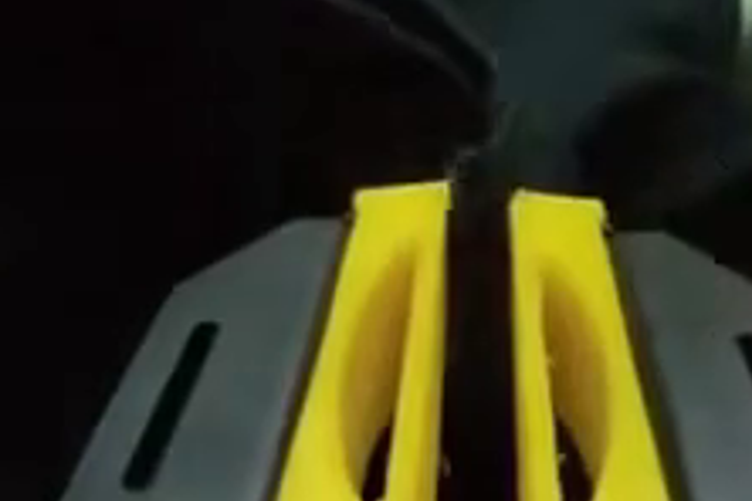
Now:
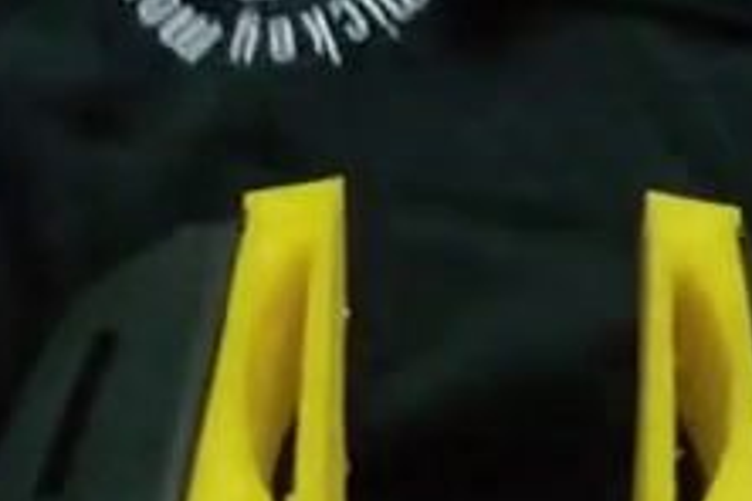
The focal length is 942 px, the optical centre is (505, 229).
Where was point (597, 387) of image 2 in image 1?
out of view
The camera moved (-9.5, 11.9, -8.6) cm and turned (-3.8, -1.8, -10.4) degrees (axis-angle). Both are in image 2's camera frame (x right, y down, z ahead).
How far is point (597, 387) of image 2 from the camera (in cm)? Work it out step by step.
Same point in image 1: out of view, so can't triangulate
Depth by eye ≈ 27.1 cm
